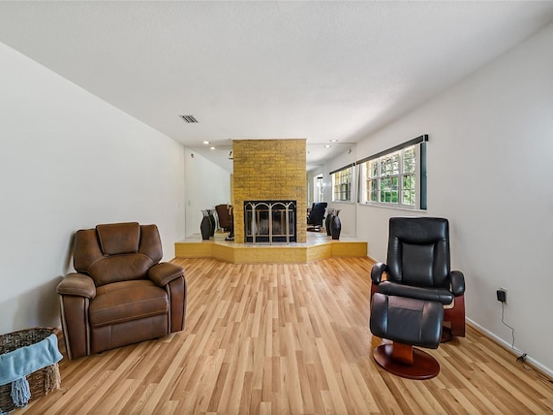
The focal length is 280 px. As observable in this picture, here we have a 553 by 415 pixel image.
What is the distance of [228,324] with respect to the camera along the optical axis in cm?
284

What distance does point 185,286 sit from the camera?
2.70 metres

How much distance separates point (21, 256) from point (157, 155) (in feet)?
9.70

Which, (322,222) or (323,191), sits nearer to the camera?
(322,222)

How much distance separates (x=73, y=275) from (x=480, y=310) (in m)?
3.77

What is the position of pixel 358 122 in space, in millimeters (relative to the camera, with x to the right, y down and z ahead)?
(1344, -1387, 4605)

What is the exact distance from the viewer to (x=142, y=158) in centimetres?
437

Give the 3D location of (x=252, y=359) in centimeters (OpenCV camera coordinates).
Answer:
(-19, 120, 223)

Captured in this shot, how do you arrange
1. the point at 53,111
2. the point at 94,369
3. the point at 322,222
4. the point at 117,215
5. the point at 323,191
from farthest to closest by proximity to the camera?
1. the point at 323,191
2. the point at 322,222
3. the point at 117,215
4. the point at 53,111
5. the point at 94,369

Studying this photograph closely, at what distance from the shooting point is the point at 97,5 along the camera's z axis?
1743 millimetres

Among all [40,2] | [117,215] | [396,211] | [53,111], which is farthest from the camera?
[396,211]

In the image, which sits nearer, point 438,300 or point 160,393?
point 160,393

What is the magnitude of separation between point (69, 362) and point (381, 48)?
3.54 metres

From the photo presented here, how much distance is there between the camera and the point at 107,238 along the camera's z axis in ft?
9.46

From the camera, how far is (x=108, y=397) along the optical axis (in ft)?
5.96

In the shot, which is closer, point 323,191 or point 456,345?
point 456,345

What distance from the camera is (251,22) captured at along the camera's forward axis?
194cm

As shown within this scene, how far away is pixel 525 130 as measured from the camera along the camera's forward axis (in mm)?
2201

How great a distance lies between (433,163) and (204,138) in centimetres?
405

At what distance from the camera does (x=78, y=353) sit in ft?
7.21

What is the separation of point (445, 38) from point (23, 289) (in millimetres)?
3900

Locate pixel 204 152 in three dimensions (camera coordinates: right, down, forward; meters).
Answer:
(-1.89, -1.45, 7.40)

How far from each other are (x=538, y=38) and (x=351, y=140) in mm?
4076
